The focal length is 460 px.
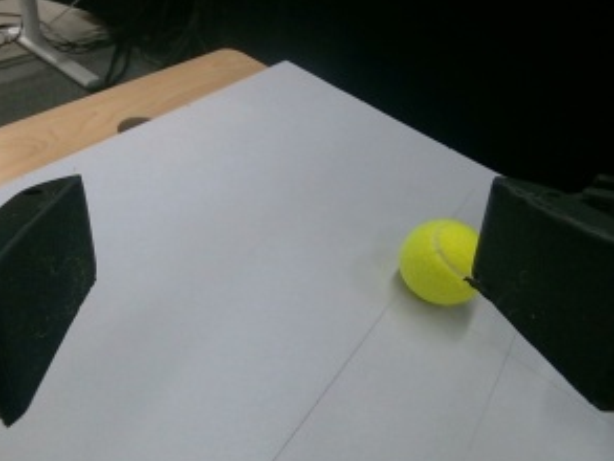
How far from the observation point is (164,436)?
0.822 feet

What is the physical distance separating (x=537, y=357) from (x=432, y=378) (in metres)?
0.10

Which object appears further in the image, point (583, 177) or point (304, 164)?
point (583, 177)

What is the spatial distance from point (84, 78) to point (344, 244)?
1606 millimetres

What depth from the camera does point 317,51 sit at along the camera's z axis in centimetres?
134.6

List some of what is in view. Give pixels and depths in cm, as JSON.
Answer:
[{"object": "fuzzy yellow tennis ball", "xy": [436, 260], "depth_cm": 34.5}, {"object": "white-covered table", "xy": [252, 227], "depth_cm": 39.2}]

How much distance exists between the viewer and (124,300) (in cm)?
30.5

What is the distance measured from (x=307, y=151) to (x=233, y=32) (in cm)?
119.4

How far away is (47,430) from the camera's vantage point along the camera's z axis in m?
0.23

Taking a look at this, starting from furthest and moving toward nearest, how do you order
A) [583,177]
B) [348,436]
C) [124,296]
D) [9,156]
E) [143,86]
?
1. [583,177]
2. [143,86]
3. [9,156]
4. [124,296]
5. [348,436]

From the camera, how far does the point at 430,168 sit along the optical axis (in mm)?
539

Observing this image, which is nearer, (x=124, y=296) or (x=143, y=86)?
(x=124, y=296)

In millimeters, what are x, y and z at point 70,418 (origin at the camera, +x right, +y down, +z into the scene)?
(-134, 107, 242)

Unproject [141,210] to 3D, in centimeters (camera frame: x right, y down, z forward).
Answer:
(-13.9, -1.7, 36.9)

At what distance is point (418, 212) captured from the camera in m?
0.47

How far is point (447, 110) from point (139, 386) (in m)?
1.06

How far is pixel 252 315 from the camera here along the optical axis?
0.33 metres

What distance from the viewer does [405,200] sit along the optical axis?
1.580 ft
